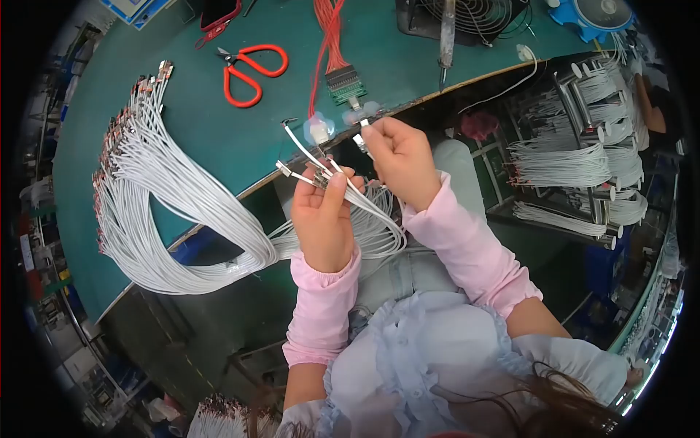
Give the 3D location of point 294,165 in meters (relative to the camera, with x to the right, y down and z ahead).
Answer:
(-0.067, -0.051, 0.245)

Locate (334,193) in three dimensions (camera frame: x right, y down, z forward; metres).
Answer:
(-0.019, -0.017, 0.221)

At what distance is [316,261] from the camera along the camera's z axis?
0.739ft

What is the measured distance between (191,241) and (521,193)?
171.9 centimetres

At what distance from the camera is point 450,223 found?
0.708 ft

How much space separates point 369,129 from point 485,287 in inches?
9.58

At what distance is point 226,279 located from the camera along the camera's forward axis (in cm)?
34.8

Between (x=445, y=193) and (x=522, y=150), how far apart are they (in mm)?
800

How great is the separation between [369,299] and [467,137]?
0.964 metres

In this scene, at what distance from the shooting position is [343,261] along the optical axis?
242 millimetres

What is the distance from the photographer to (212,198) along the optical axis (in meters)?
0.235

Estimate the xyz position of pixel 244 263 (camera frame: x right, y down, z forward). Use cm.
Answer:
(-19.5, 9.6, 36.2)

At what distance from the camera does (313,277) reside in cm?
22.8

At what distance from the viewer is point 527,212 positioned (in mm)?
678

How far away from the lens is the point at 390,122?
0.210 m

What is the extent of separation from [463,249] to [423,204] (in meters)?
0.078

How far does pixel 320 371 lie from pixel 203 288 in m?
0.257

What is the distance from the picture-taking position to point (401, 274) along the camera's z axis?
1.135ft
